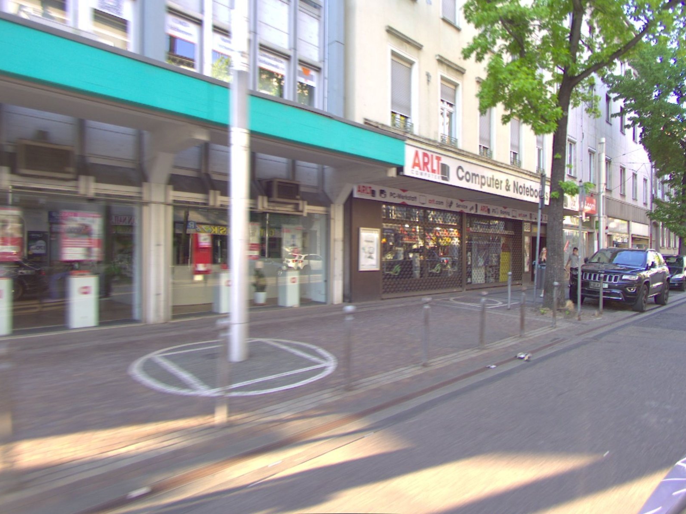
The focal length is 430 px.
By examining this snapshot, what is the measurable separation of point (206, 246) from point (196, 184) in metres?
7.97

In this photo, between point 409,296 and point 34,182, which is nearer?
point 34,182

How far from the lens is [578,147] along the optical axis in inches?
909

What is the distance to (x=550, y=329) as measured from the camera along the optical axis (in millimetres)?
8462

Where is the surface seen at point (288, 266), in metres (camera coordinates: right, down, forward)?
(-1.40, 0.24, 11.05)

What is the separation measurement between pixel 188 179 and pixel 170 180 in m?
0.38

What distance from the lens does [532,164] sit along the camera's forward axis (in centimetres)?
1940

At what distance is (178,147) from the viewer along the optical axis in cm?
748

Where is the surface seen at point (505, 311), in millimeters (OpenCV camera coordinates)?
(4020, 1297, 10505)

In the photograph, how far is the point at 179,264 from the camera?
39.7 feet

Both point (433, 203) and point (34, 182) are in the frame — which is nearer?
point (34, 182)

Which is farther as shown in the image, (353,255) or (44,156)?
(353,255)

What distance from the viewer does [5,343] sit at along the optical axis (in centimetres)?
635

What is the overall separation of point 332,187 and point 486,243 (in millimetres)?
8526

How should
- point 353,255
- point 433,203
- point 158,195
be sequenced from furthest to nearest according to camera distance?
1. point 433,203
2. point 353,255
3. point 158,195

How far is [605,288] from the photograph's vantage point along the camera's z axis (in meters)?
10.8

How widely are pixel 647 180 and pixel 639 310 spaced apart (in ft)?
94.8

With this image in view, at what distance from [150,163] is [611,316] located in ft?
35.9

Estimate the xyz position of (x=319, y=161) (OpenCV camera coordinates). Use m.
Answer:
(-0.59, -2.32, 10.65)

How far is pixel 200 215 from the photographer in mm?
15520

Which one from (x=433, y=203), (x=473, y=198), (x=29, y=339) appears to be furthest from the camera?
(x=473, y=198)

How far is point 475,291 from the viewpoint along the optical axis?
1489cm

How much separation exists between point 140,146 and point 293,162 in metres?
3.63
